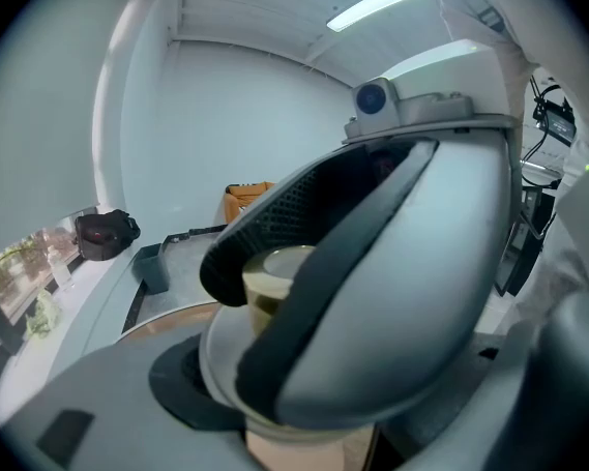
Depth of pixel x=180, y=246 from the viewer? 1.7 m
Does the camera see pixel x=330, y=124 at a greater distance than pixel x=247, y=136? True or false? true
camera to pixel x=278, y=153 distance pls 2.3 m
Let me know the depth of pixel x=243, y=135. 2.0 m
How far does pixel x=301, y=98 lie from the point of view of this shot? 2.2 m
